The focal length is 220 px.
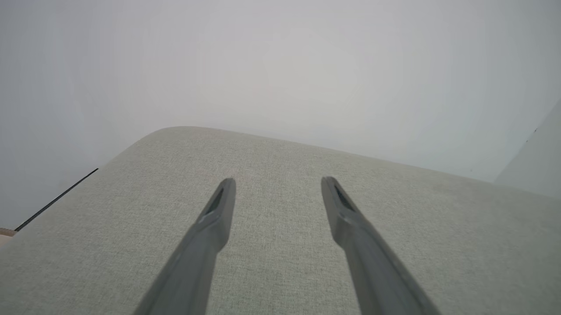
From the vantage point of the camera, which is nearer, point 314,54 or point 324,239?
point 324,239

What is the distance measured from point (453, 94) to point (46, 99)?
109.4 centimetres

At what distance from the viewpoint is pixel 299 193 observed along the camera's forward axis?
0.313m

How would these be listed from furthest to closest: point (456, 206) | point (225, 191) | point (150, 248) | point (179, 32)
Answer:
point (179, 32) > point (456, 206) > point (150, 248) > point (225, 191)

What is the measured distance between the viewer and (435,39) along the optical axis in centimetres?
50.0

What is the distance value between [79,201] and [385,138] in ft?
2.231

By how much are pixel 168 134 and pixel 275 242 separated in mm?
334

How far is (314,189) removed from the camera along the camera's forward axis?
0.326 meters

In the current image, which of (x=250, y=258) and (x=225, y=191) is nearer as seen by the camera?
(x=225, y=191)

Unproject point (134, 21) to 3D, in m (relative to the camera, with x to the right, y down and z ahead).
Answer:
(-0.348, -0.313, 0.509)

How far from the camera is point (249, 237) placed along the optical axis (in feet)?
0.782

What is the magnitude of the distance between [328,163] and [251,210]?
0.189 m

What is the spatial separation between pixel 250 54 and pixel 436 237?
20.47 inches

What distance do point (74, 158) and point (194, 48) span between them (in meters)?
0.541

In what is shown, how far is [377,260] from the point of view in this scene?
60mm

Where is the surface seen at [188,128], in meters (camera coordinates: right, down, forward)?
(-0.202, -0.049, 0.483)

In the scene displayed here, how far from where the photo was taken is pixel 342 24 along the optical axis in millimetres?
492

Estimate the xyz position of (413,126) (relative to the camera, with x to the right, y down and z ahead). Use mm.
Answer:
(388, -68, 610)

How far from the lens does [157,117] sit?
2.048 ft

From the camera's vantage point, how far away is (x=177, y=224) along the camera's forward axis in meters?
0.242

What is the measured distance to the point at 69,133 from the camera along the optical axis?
62.9 centimetres

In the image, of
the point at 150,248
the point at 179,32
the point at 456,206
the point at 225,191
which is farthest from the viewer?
the point at 179,32
